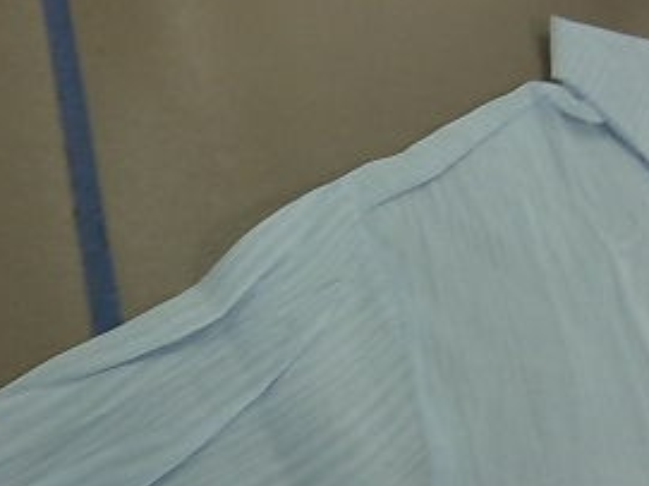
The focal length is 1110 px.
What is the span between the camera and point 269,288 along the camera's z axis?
363mm

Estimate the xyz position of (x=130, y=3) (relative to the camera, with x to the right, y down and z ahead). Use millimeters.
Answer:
(-71, -87, 400)

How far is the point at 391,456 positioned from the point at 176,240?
9.8 cm

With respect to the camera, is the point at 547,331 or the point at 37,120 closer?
the point at 37,120

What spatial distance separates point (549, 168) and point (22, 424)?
26.9 centimetres

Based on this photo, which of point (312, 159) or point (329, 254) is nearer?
point (329, 254)

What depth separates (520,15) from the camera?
1.747ft

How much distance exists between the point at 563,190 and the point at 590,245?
0.088 feet

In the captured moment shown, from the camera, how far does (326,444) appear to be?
0.347 m

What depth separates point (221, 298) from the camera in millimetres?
349

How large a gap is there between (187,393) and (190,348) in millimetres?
15

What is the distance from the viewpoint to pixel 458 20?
0.505m

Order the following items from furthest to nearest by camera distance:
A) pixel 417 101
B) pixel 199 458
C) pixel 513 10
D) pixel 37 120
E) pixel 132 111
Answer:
pixel 513 10 > pixel 417 101 > pixel 132 111 > pixel 37 120 > pixel 199 458

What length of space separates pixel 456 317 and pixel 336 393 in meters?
0.069

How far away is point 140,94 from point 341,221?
0.083 metres

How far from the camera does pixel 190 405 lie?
32.6 centimetres

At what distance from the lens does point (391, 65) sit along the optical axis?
0.462 meters

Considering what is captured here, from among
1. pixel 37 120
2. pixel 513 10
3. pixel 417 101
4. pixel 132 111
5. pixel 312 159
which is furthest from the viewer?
pixel 513 10

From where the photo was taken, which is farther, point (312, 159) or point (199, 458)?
point (312, 159)

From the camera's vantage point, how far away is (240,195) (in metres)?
0.383

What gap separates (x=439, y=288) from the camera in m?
0.409

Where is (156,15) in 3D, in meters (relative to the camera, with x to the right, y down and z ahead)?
(-0.061, -0.083, 0.404)

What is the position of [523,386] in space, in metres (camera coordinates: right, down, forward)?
(0.071, 0.052, 0.407)
